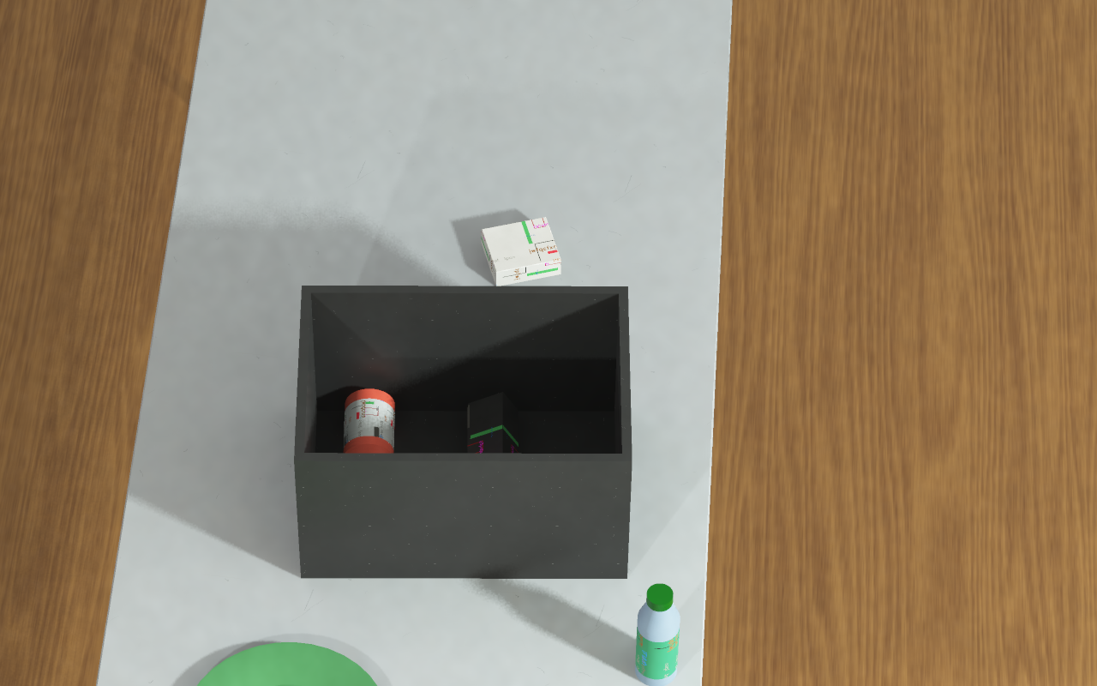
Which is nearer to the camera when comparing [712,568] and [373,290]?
[373,290]

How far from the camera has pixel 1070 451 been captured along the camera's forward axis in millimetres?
5938

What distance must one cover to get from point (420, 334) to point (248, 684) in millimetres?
469

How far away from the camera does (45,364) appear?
602.4 centimetres

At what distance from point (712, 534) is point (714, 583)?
3.40 inches

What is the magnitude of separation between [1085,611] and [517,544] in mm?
1296

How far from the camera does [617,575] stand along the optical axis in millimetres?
4782

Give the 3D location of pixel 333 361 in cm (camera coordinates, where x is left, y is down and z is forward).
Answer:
(25.4, 2.2, 487.0)

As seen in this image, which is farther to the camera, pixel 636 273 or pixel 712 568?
pixel 712 568

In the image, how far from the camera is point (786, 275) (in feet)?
20.18

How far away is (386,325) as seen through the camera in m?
4.82

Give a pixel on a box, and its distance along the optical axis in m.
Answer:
(521, 251), 5.074 m

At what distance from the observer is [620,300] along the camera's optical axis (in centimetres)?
477.2

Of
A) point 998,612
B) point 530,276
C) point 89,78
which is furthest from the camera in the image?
point 89,78

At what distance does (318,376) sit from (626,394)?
1.378 ft

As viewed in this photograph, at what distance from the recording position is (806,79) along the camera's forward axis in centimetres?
641.1

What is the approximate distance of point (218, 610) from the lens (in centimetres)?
475.2

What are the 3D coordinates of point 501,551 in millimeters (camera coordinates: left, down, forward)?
(54, 241, 4746)
